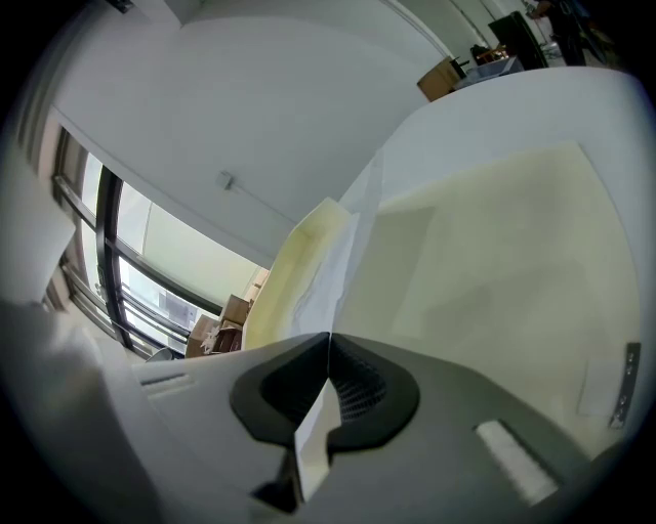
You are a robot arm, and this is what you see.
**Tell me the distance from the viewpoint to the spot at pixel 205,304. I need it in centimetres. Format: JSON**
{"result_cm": 136.3}

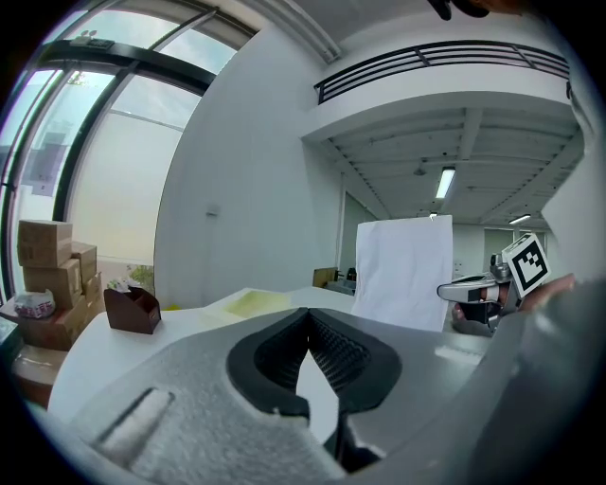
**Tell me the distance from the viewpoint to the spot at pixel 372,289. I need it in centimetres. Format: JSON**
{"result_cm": 29.5}

